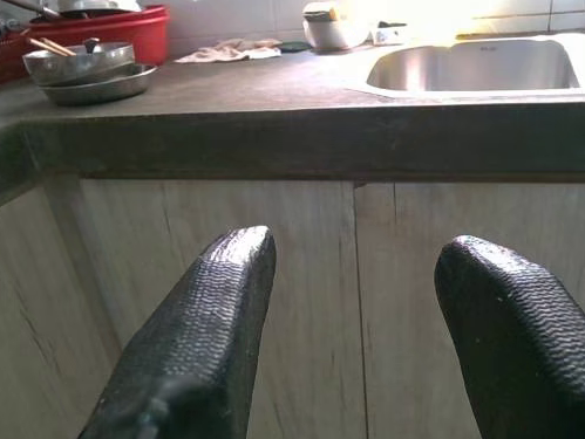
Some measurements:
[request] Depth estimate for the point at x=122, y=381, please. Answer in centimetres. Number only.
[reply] 5.9
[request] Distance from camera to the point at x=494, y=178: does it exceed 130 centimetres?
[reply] Nope
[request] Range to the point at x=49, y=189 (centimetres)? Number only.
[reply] 69.2
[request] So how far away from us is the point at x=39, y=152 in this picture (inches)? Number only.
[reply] 26.2
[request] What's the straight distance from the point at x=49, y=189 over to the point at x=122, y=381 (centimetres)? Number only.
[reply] 71.2
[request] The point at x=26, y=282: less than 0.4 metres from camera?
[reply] Nope
